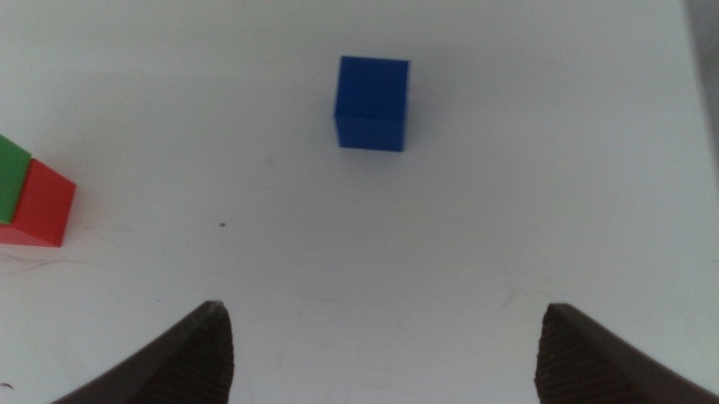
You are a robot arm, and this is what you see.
In which direction, leftward or rightward from the camera, would a sideways sweep of the blue cube @ (371, 106) bring it into contact with the green cube @ (14, 156)?
leftward

If the goal is to get the green cube @ (14, 156) farther from the photo's vertical midline, should I tap its left or right side?
right

